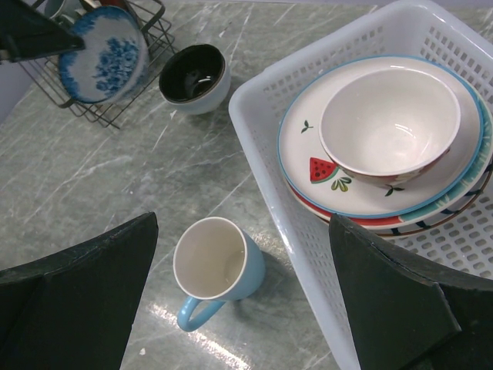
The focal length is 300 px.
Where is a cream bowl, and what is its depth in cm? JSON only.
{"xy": [389, 125], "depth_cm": 29.3}
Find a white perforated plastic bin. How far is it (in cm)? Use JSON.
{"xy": [418, 28], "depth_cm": 35.4}
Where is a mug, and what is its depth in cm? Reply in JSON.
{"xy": [218, 261], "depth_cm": 37.7}
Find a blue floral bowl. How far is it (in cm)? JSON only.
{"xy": [100, 73], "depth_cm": 38.7}
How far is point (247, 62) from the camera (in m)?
0.546
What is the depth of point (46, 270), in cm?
7.8
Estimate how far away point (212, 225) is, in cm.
32.7
